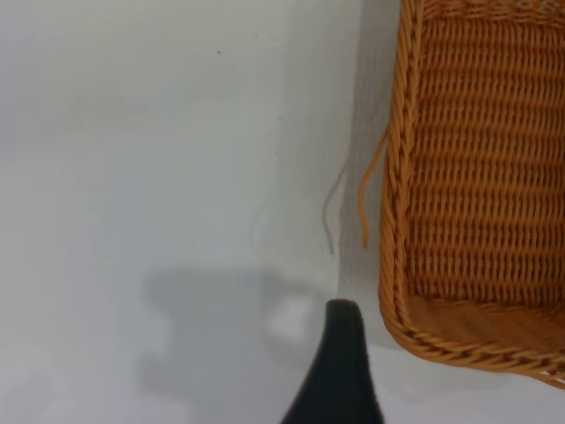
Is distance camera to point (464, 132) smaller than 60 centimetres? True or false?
true
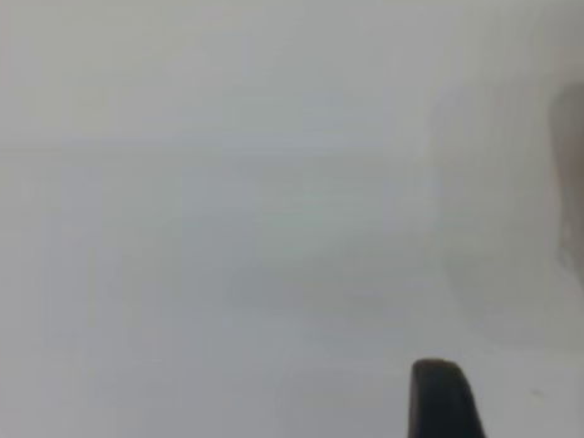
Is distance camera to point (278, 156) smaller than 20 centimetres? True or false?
false
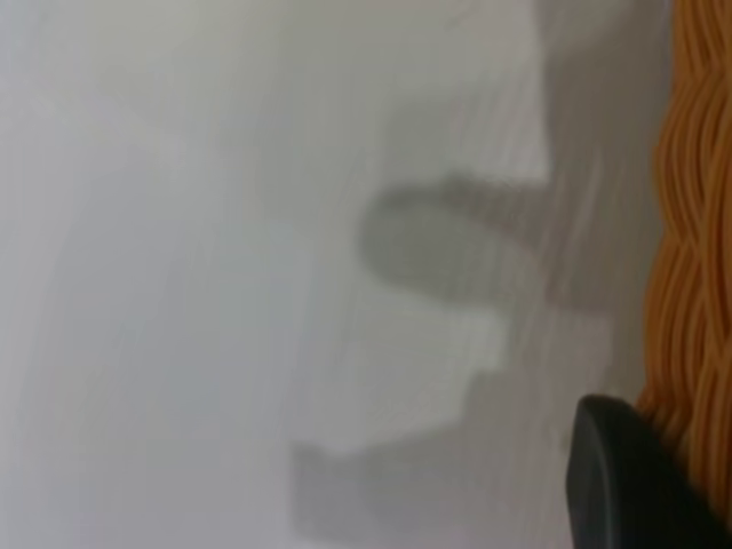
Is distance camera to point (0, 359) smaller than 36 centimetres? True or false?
true
